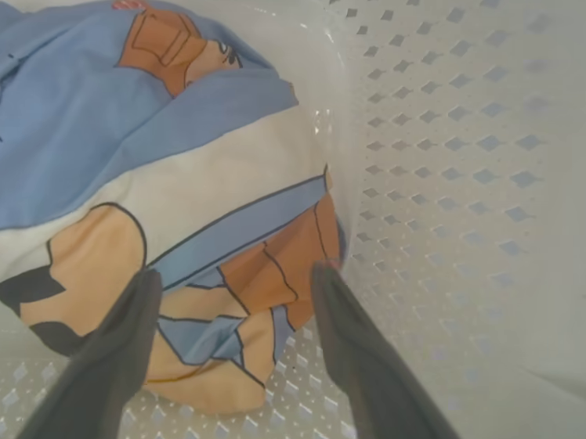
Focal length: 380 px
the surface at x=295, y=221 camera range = 15 centimetres
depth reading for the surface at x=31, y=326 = 14 centimetres
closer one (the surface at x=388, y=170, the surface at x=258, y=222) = the surface at x=258, y=222
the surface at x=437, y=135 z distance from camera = 16 centimetres
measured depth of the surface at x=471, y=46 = 14 centimetres
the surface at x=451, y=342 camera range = 15 centimetres
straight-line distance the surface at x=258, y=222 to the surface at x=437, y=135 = 8 centimetres
